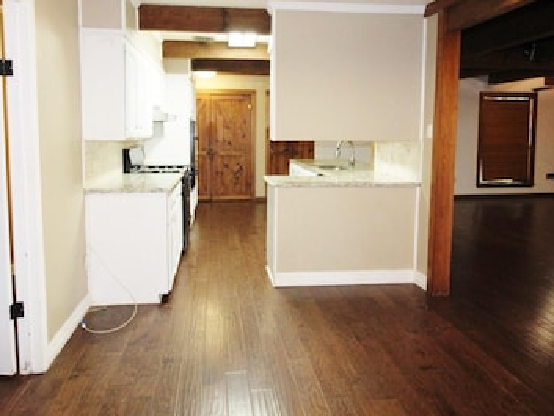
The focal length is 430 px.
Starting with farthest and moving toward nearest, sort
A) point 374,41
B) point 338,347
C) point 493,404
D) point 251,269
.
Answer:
point 251,269
point 374,41
point 338,347
point 493,404

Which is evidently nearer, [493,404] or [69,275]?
[493,404]

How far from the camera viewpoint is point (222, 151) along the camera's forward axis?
830 cm

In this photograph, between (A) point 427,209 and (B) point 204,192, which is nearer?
(A) point 427,209

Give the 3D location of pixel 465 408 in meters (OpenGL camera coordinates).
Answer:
(0.94, -0.99, -2.25)

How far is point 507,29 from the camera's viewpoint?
13.7 ft

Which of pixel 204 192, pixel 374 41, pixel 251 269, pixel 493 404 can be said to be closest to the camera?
pixel 493 404

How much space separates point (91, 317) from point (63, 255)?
632mm

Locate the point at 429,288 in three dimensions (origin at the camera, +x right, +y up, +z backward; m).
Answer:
(1.29, -0.66, -3.75)

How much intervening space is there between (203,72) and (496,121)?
5750 millimetres

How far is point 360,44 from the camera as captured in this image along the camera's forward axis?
12.1 feet

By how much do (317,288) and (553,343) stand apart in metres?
1.75

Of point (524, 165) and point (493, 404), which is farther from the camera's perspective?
point (524, 165)

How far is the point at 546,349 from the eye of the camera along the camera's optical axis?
112 inches

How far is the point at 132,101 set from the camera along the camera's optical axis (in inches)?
136

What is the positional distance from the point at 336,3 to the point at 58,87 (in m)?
2.33

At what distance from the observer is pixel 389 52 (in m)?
3.72

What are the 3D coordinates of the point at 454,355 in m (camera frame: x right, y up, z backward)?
(1.10, -0.90, -2.76)

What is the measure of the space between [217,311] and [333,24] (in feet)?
8.48

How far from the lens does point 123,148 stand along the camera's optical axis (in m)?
4.80

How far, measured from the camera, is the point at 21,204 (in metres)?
2.34

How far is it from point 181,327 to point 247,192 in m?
5.53

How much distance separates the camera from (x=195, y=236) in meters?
5.68
